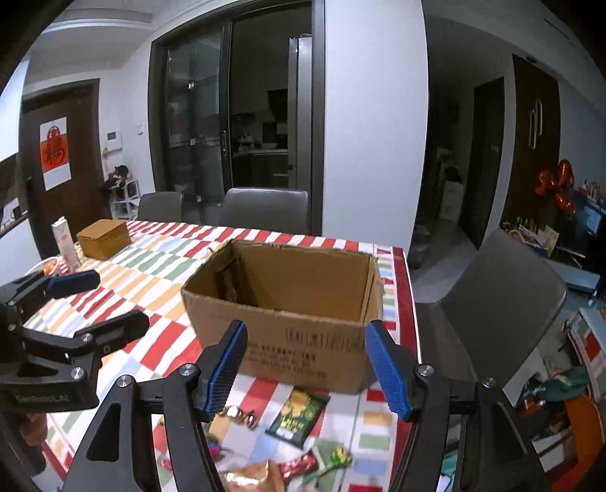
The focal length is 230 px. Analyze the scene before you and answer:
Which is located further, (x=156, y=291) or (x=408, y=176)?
(x=408, y=176)

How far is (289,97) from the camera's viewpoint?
53.45 inches

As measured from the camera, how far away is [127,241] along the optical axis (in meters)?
0.69

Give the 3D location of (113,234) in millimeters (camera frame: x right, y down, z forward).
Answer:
(-683, -91, 613)

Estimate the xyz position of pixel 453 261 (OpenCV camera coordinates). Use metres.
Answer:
(1.462, 0.010, 2.000)

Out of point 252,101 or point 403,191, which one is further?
point 252,101

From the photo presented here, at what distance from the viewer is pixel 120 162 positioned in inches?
65.51

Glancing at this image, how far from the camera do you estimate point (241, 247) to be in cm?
36.5

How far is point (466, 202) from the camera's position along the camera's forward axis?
266.6 cm

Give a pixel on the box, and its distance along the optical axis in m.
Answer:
(322, 360), 0.245 m

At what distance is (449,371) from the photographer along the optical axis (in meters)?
0.54

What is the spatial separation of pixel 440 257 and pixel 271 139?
3.08m

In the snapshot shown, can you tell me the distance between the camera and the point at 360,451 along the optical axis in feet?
0.69

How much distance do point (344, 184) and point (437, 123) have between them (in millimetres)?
3064

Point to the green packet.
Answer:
(299, 416)

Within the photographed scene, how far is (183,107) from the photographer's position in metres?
1.42

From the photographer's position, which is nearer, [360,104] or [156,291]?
[156,291]

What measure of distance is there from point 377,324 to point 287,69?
3.86 m

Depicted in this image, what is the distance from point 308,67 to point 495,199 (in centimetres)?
221.9
